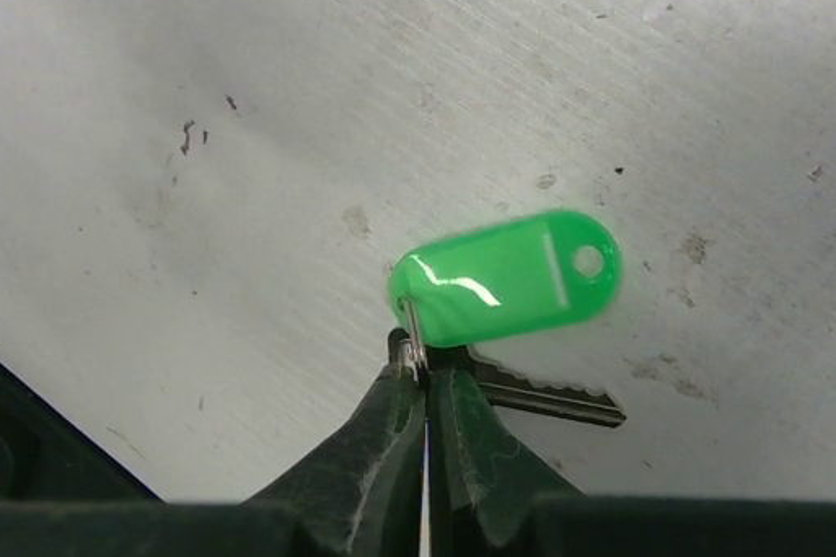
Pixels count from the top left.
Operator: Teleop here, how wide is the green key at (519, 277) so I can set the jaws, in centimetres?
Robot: roughly 2.2cm
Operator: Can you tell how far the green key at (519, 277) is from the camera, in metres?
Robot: roughly 0.142m
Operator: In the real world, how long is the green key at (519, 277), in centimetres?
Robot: roughly 5.0cm
